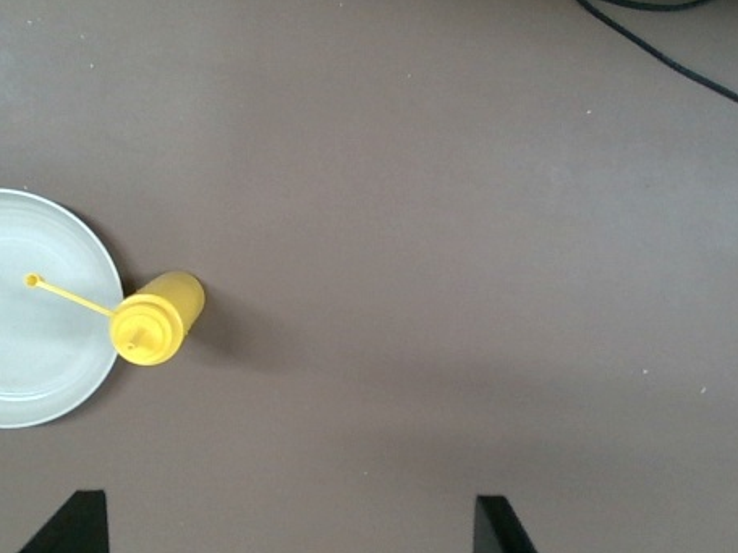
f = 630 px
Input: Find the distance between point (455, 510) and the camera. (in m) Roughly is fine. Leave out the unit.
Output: 0.59
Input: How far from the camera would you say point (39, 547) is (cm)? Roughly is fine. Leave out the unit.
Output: 12
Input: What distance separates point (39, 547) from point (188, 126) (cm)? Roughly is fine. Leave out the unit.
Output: 45
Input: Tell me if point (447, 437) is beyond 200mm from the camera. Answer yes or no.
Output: yes
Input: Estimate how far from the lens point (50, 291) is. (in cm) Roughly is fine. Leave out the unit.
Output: 52
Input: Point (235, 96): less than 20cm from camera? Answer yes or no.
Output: no
